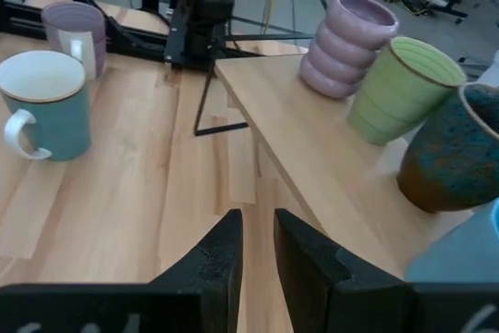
1. Need depth of the speckled mug at (x=466, y=165) from the camera. Use millimetres. A rough figure will do. Leave out the unit.
251
2. Right or left: which way to slide the gripper toward the green mug at (x=41, y=77)?
left
3. How far ahead of the fingertips, along the approach axis, is the green mug at (x=41, y=77)? Use millimetres. A rough figure will do. Leave out the unit.
264
4. Relative to my gripper, is the speckled mug at (x=466, y=165) on the left or the right?
right
5. From the gripper's perspective, how far above or below its aim is the green mug at (x=41, y=77)? Use millimetres. A rough figure will do.
up by 33
